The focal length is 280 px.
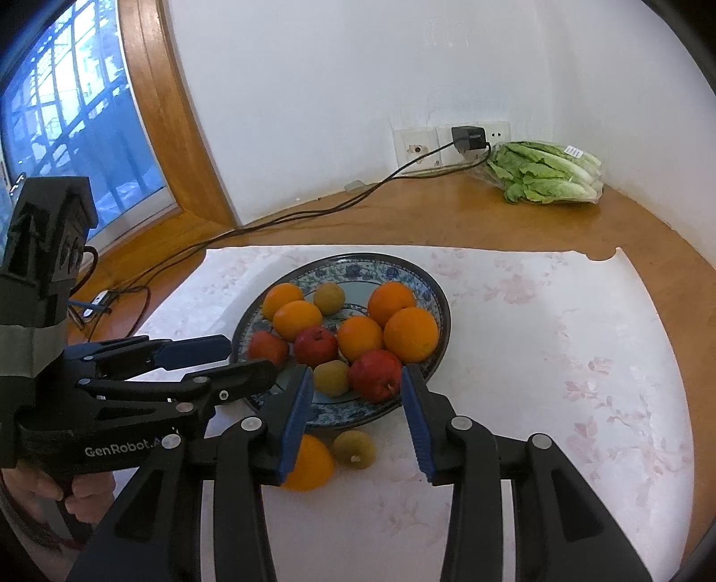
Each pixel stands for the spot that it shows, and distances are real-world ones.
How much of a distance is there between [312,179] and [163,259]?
13.99 inches

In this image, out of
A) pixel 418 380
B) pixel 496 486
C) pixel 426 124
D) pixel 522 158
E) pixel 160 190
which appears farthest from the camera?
pixel 160 190

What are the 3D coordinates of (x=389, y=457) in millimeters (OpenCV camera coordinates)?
(17, 92, 143)

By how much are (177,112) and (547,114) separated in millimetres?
769

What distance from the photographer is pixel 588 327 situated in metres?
0.162

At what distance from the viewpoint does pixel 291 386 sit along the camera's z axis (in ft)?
0.325

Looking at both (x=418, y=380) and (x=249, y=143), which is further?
(x=249, y=143)

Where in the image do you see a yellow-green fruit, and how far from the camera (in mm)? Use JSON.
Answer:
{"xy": [353, 449], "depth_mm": 133}

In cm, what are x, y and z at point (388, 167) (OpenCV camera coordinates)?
(5.6, -25.5, 48.7)

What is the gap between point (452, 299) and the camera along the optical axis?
0.731 ft

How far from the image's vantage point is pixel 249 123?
0.382 meters

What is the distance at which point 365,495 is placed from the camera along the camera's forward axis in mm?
128

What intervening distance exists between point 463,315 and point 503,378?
6.3 cm

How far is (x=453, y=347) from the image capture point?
18.9 cm

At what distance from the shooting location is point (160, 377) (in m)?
0.223

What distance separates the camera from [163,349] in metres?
0.144

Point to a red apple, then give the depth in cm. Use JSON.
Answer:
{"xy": [375, 374], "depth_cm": 15.1}

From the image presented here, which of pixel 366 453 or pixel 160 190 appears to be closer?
pixel 366 453

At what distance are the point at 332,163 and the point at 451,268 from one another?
339 mm
